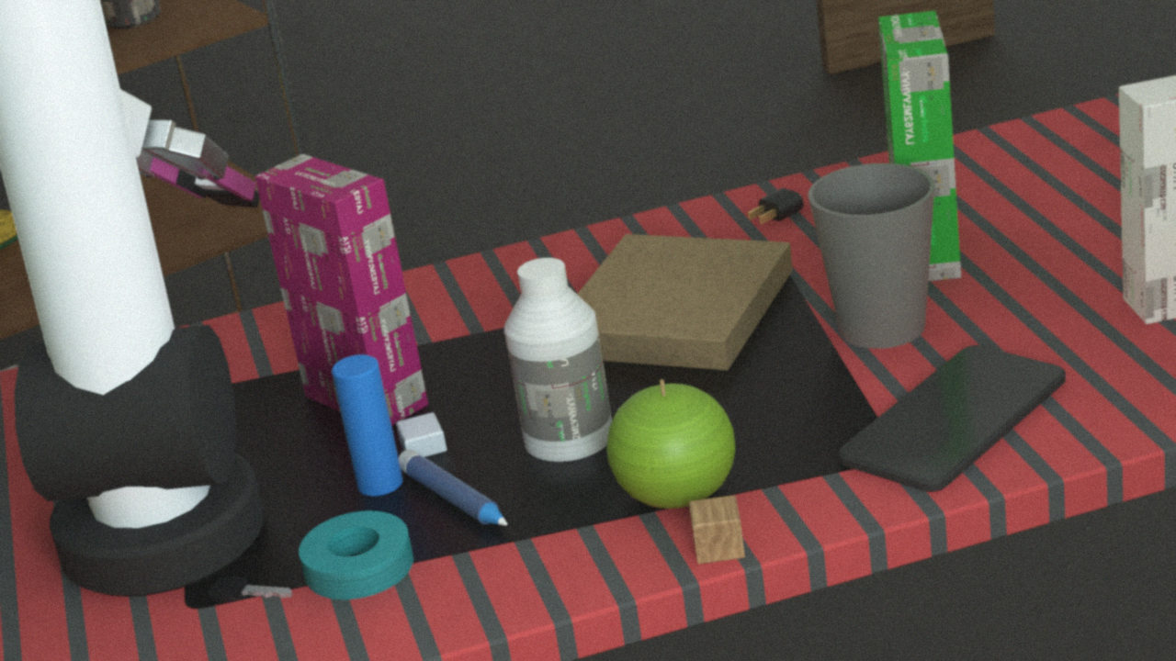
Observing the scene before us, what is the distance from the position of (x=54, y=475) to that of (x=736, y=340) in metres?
0.469

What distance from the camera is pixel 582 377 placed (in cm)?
133.9

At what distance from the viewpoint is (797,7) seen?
422.1 cm

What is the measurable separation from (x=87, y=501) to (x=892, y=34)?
635 millimetres

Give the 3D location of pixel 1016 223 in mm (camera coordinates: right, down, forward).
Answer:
(322, -80, 1577)

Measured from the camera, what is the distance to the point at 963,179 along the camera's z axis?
1.658 metres

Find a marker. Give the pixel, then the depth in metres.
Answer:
(450, 487), 1.326 metres

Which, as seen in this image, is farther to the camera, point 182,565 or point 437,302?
point 437,302

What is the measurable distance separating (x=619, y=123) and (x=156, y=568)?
2608mm

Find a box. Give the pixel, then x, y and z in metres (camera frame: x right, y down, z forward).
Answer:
[341, 278], at (-0.162, -0.034, 1.383)

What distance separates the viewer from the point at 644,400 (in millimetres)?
1274

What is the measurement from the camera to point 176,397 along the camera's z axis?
4.094 ft

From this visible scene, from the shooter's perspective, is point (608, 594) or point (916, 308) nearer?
point (608, 594)

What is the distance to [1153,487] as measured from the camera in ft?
4.225

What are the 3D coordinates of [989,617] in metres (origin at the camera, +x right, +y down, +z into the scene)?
(0.455, 0.325, 2.376)

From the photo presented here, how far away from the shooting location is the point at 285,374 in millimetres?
1523

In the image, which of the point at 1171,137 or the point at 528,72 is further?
the point at 528,72

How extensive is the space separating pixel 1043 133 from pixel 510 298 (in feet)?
1.542

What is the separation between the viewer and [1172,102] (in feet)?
4.411
